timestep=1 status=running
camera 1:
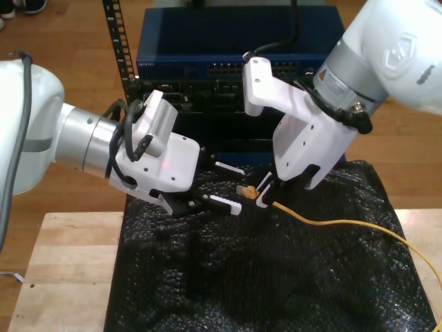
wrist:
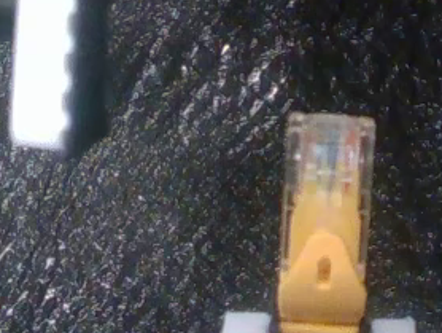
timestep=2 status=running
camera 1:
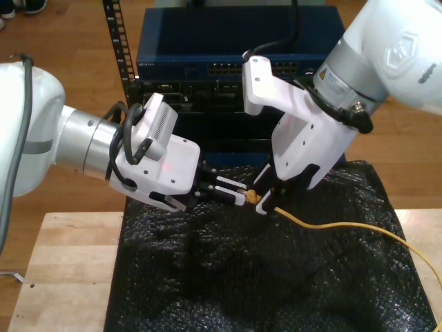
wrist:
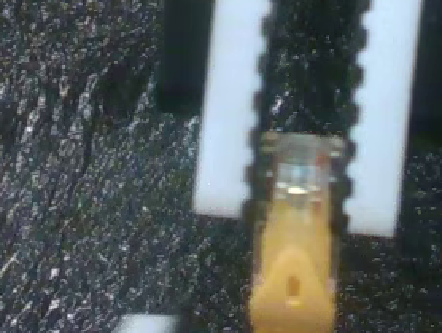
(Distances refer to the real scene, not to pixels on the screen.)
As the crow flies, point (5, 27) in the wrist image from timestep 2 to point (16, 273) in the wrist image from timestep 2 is 0.101 m.
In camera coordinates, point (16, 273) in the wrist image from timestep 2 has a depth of 0.413 m.
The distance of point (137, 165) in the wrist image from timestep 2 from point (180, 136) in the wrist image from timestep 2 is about 0.021 m.
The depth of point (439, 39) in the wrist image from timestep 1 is 0.372 m.
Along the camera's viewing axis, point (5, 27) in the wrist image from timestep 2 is 0.416 m out.
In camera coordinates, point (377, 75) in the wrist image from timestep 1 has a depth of 0.377 m.
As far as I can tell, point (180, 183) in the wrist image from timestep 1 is 0.394 m from the camera.
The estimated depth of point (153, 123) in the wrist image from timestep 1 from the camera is 0.397 m.
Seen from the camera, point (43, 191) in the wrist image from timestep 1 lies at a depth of 0.408 m.
